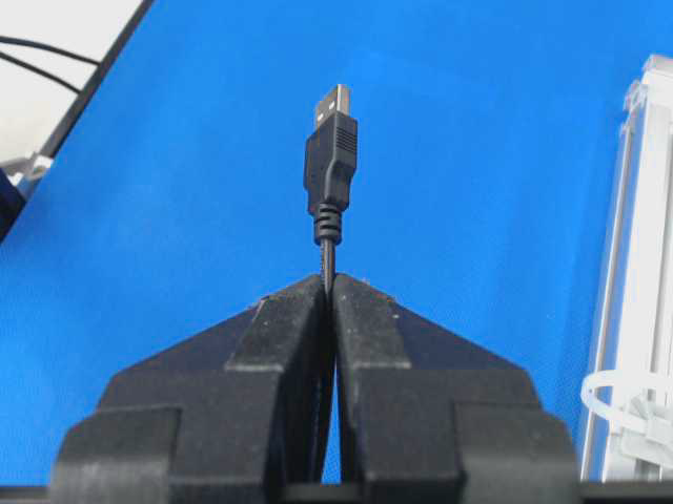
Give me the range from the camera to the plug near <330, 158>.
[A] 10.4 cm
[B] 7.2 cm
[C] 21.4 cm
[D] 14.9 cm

[D]

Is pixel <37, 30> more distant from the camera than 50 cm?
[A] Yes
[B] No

[B]

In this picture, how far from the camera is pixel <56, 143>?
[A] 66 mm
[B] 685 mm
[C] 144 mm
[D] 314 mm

[D]

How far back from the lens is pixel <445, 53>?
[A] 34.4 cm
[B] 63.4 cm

[A]

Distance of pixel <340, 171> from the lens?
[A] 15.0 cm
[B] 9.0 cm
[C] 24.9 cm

[A]

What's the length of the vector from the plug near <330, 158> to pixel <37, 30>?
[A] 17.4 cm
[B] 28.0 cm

[B]

